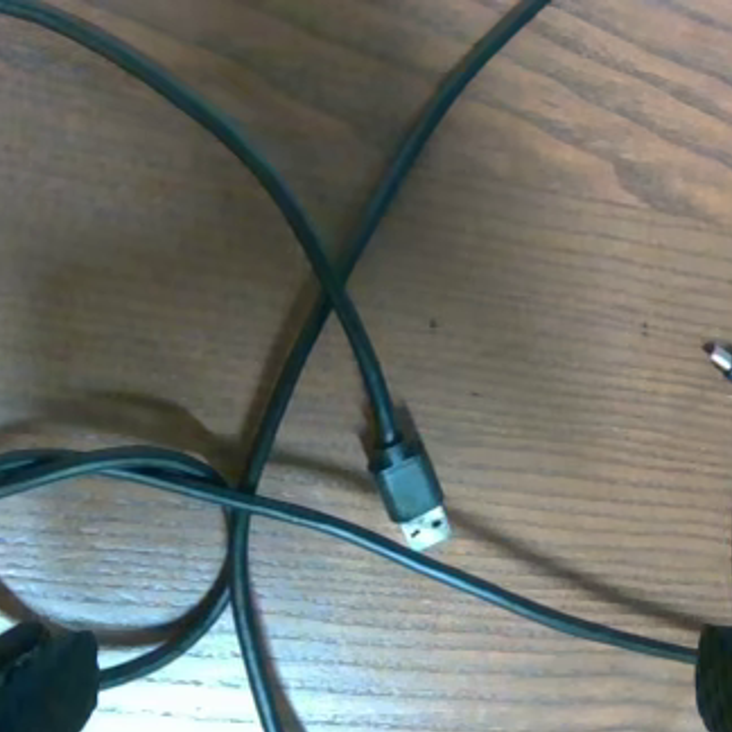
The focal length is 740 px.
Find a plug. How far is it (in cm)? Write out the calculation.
Location: (401, 464)
Edge pixels: (392, 444), (432, 545)
Size in pixels = √((432 − 392)² + (545 − 444)²) = 109 px
Real size ≈ 2.9 cm
Distance = focal length × real size ÷ size in pixels = 740 × 2.9 ÷ 109 = 19.7 cm
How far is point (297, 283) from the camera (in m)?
0.187
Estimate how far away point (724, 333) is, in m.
0.228
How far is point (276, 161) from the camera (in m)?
0.186
